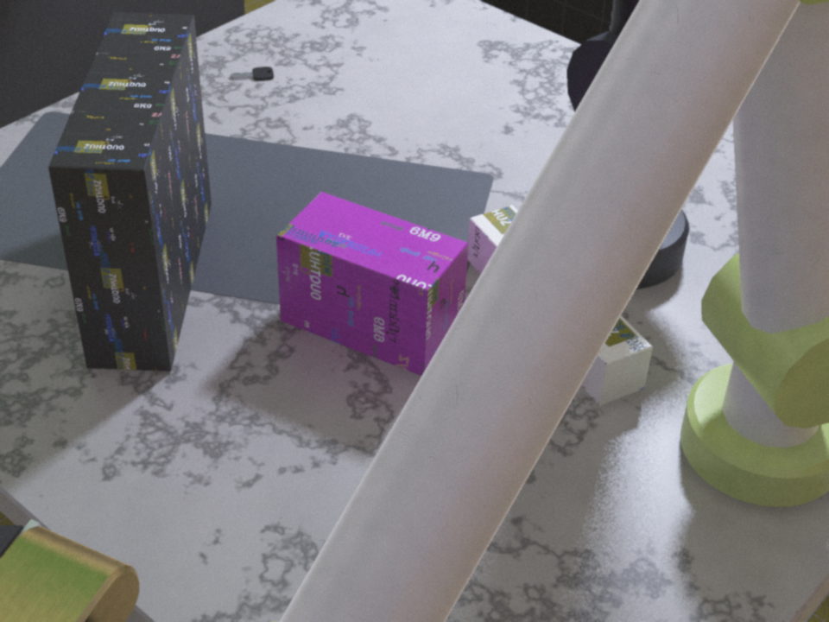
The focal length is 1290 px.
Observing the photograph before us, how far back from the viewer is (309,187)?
41.88 inches

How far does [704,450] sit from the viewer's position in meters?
0.817

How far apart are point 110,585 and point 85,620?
0.020 meters

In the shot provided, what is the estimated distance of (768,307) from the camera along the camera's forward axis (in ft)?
2.415

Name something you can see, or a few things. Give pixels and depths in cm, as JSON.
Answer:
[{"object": "key", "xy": [256, 74], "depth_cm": 119.1}]

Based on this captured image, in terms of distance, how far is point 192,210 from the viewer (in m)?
0.953

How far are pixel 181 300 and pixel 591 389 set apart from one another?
297 millimetres

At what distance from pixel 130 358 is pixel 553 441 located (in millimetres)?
294

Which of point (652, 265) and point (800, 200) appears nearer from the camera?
point (800, 200)

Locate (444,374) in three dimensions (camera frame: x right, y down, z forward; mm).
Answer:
(13, 27, 542)

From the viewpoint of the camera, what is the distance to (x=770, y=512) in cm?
81.4

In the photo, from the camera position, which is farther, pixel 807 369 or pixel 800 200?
pixel 807 369

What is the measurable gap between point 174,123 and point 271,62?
35.9cm

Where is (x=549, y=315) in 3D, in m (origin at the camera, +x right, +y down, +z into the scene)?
(0.056, 0.002, 0.532)

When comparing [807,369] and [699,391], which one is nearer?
[807,369]

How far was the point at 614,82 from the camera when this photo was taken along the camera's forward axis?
1.798ft

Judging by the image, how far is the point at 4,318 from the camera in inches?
36.71

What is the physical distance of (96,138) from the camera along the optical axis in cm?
80.7
